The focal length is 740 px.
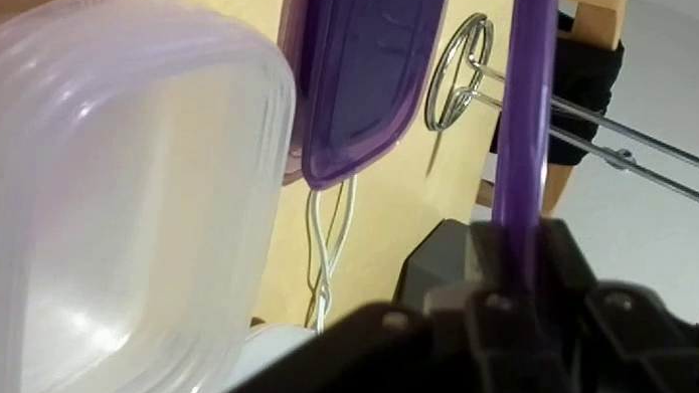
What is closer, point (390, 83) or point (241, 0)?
point (241, 0)

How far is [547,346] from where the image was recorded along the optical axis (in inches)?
4.44

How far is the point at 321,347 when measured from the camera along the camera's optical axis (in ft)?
0.371

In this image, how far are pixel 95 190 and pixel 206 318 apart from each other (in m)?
0.088

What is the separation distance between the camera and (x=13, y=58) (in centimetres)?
24.1

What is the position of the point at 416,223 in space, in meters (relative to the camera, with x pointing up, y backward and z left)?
(-0.034, -0.918, -0.085)

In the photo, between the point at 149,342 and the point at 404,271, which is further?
the point at 404,271

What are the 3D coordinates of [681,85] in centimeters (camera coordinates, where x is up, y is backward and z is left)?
(29.2, -191.0, -87.5)

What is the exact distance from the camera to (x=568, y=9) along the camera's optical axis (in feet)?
3.377

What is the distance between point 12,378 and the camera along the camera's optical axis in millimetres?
255

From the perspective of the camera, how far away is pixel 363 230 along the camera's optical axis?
0.764 meters

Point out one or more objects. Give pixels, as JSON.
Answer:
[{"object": "wire stand", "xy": [621, 157]}]

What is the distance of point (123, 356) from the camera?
0.389 metres

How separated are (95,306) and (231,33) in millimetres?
179

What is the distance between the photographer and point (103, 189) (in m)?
0.367

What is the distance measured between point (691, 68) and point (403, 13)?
1.703 meters

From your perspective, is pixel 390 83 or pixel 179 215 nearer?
pixel 179 215

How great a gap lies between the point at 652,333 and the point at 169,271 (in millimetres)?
316
